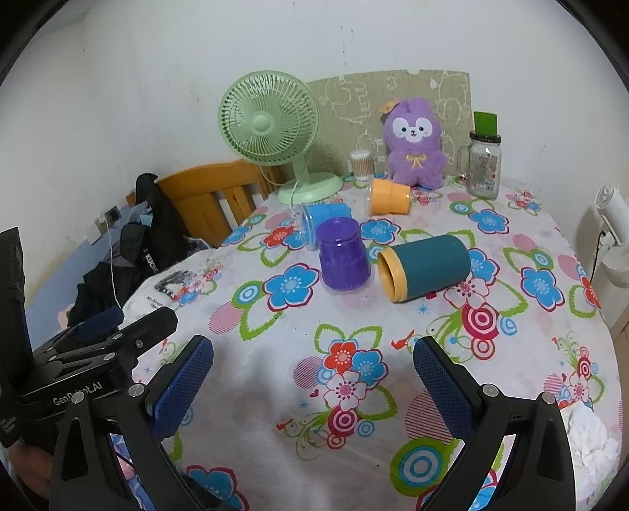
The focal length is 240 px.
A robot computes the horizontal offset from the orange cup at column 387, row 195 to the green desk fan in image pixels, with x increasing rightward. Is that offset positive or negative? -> negative
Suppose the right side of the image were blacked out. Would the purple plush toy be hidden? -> yes
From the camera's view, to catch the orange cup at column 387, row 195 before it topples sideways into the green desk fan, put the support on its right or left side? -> left
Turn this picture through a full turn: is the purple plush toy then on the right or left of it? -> right
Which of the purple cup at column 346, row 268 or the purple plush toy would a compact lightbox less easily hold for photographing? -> the purple plush toy
